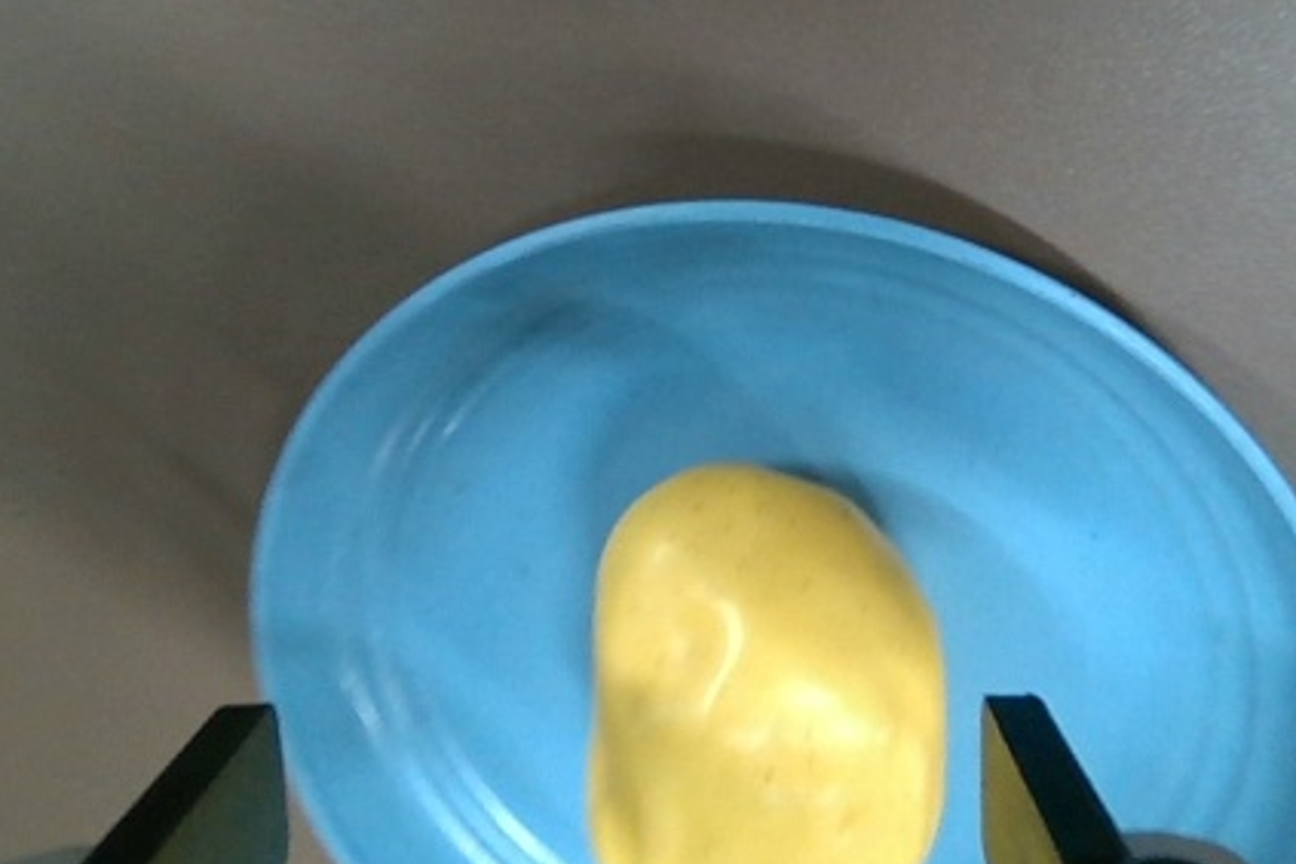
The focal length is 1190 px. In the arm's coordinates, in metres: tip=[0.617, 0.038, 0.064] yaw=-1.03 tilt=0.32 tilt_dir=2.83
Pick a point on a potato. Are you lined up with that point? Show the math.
Potato: at (764, 721)
Going straight down, the gripper lands at: (661, 663)
Offset right in the image ≈ 0.016 m
Offset up in the image ≈ -0.007 m
Image right, in the arm's axes = (cos(yaw), sin(yaw)) = (cos(-1.03), sin(-1.03)) = (0.515, -0.857)
Image up, in the arm's axes = (-sin(yaw), cos(yaw)) = (0.857, 0.515)
Move = offset right × image right + offset up × image up = 0.016 × (0.515, -0.857) + (-0.007) × (0.857, 0.515) = (0.002, -0.017) m
New position = tip + move = (0.617, 0.038) + (0.002, -0.017) = (0.619, 0.021) m
Distance to move = √(0.002² + (-0.017)²) = 0.017 m
Lined up (within 0.02 m)? 0.017 < 0.02, so yes
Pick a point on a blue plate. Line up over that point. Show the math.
Blue plate: at (1165, 473)
Going straight down, the gripper lands at: (661, 663)
Offset right in the image ≈ 0.074 m
Offset up in the image ≈ 0.018 m
Image right, in the arm's axes = (cos(yaw), sin(yaw)) = (cos(-1.03), sin(-1.03)) = (0.515, -0.857)
Image up, in the arm's axes = (-sin(yaw), cos(yaw)) = (0.857, 0.515)
Move = offset right × image right + offset up × image up = 0.074 × (0.515, -0.857) + 0.018 × (0.857, 0.515) = (0.054, -0.054) m
New position = tip + move = (0.617, 0.038) + (0.054, -0.054) = (0.671, -0.016) m
Distance to move = √(0.054² + (-0.054)²) = 0.076 m
Lined up before moving (within 0.02 m)? 0.076 ≥ 0.02, so no
